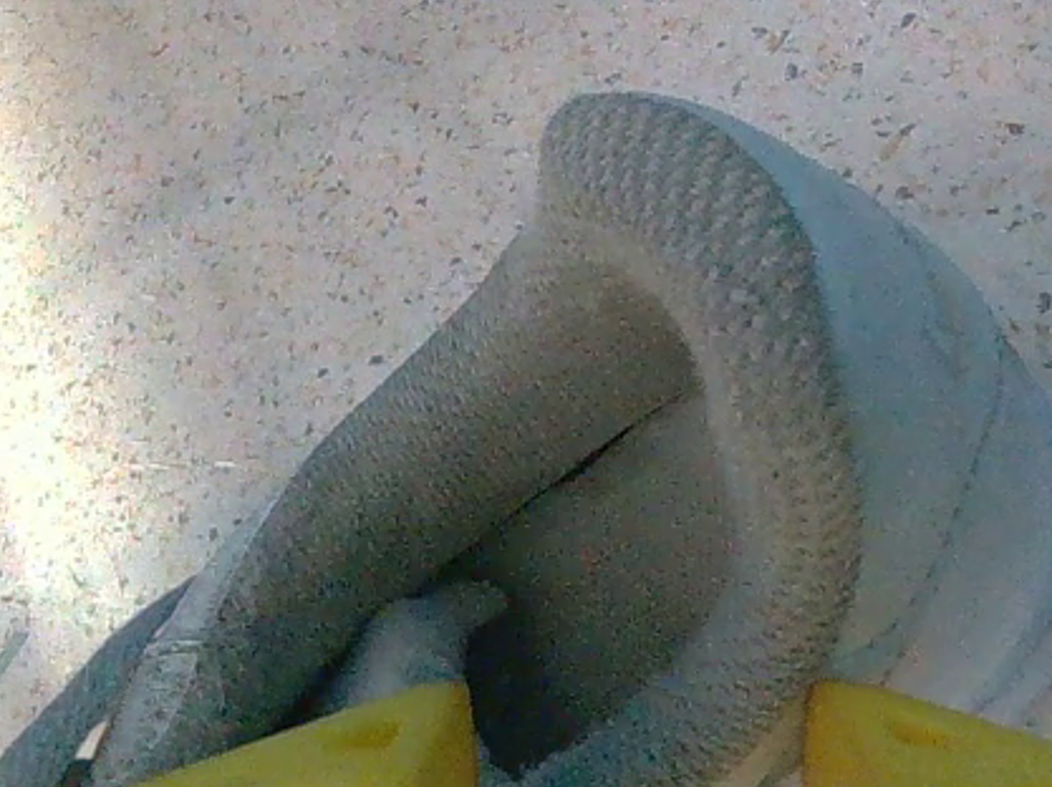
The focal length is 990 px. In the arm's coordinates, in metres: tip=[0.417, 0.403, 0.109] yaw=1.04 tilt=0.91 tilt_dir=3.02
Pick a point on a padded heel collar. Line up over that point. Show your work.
Padded heel collar: pixel (785, 331)
Where the gripper would land: (639, 732)
Gap right in the image ≈ 0.023 m
Gap up in the image ≈ 0.031 m
Image right, in the arm's axes = (cos(yaw), sin(yaw)) = (cos(1.04), sin(1.04)) = (0.506, 0.862)
Image up, in the arm's axes = (-sin(yaw), cos(yaw)) = (-0.862, 0.506)
Move = gap right * image right + gap up * image up = 0.023 * (0.506, 0.862) + 0.031 * (-0.862, 0.506) = (-0.015, 0.036) m
Goal = tip + move = (0.417, 0.403) + (-0.015, 0.036) = (0.402, 0.439) m
Distance to move = sqrt((-0.015)^2 + 0.036^2) = 0.039 m
Lined up before the move (within 0.02 m)? 0.039 >= 0.02, so no
